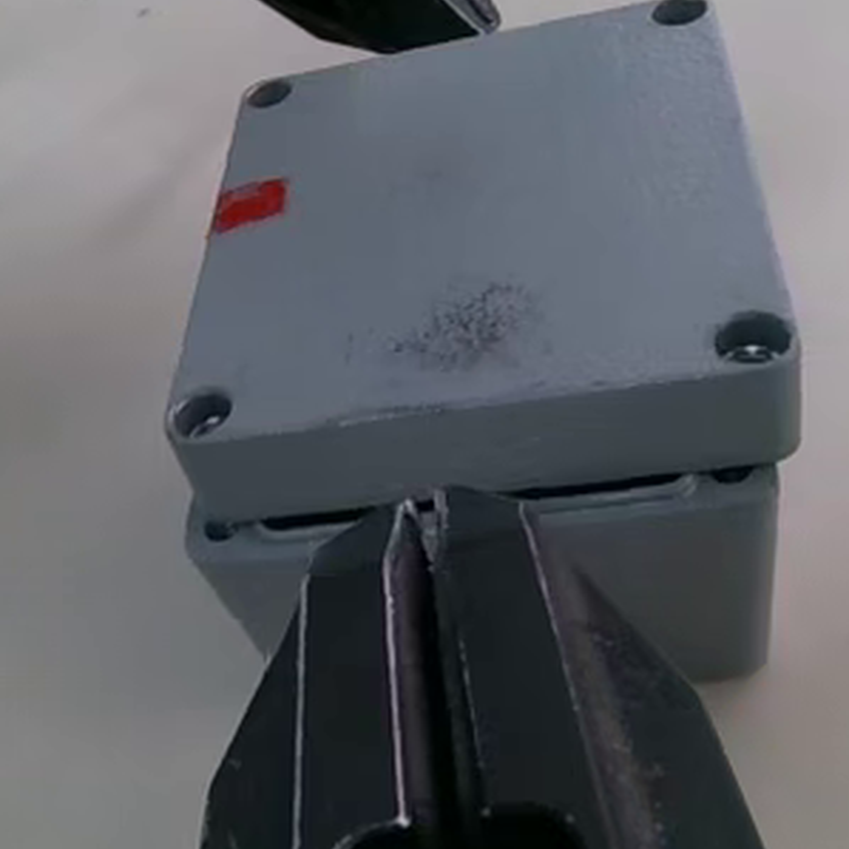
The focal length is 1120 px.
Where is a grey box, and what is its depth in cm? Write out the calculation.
Position in the image: (492, 271)
Endpoints: (193, 301), (767, 225)
Size in the image = √((767 − 193)² + (301 − 225)²) = 579 px
Physical size ≈ 6.6 cm
Distance = focal length × physical size / size in the image = 1120 × 6.6 / 579 = 12.8 cm
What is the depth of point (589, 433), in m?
0.11
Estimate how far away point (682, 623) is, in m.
0.13
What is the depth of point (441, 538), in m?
0.10
